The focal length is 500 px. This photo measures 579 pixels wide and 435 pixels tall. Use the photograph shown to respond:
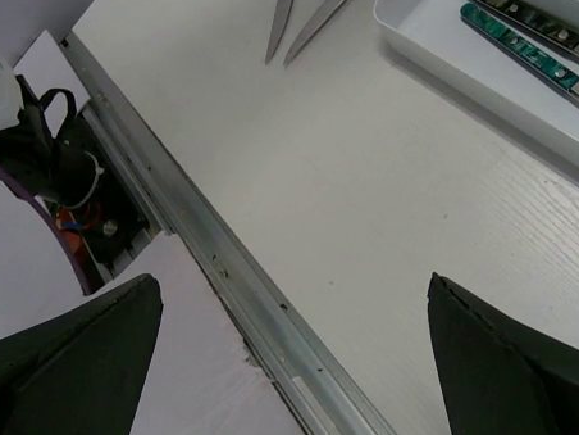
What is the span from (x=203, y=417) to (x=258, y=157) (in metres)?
0.234

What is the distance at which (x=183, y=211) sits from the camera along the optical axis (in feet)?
1.666

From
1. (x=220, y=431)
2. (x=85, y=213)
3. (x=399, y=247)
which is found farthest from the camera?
(x=85, y=213)

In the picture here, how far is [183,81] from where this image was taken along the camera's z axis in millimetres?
560

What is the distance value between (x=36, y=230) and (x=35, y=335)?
0.573 meters

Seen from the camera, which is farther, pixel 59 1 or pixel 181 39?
pixel 59 1

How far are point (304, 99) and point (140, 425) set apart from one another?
0.329 m

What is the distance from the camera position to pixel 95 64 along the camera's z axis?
2.168ft

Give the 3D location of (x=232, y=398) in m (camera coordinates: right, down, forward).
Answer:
(-0.046, 0.147, 0.408)

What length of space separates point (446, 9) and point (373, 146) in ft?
0.428

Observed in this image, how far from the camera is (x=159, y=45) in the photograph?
23.61 inches

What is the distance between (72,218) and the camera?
1.825ft

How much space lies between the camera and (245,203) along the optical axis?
0.465 metres

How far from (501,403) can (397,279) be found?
28.6 cm

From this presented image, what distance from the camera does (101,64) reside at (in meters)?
0.650

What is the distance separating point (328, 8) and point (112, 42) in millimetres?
313

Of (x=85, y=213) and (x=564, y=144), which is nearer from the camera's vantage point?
(x=564, y=144)

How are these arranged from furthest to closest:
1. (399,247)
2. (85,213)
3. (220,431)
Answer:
(85,213)
(220,431)
(399,247)

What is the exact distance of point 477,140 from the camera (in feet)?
1.217

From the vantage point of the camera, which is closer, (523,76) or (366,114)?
(523,76)

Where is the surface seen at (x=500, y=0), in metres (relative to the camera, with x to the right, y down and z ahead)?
(0.164, -0.168, 0.382)

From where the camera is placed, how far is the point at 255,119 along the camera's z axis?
1.604 ft

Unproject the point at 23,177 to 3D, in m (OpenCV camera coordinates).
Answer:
(-0.252, -0.037, 0.487)
